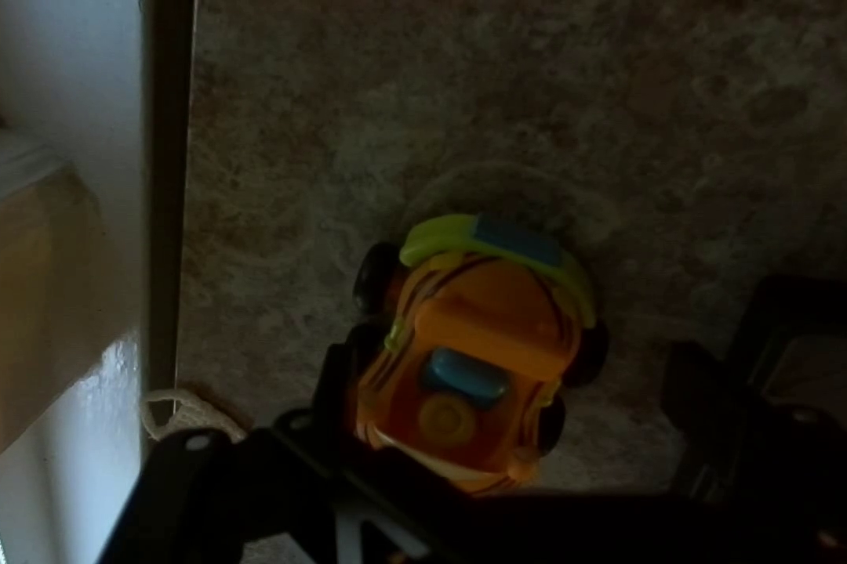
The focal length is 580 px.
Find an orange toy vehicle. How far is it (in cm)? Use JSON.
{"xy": [484, 335], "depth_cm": 17.5}
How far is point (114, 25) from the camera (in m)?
0.262
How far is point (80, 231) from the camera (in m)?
0.321
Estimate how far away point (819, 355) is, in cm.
21.3
